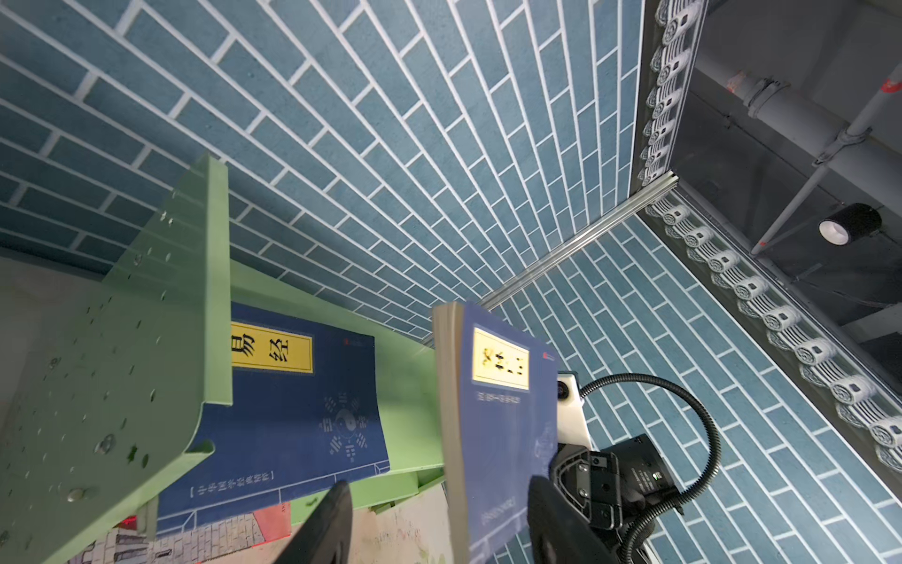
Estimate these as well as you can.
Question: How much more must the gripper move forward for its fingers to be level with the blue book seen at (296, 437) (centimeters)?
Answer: 10.9 cm

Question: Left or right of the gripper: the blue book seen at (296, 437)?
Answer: Left

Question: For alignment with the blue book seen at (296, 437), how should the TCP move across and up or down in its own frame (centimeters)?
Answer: Left 10.3 cm / down 9.6 cm

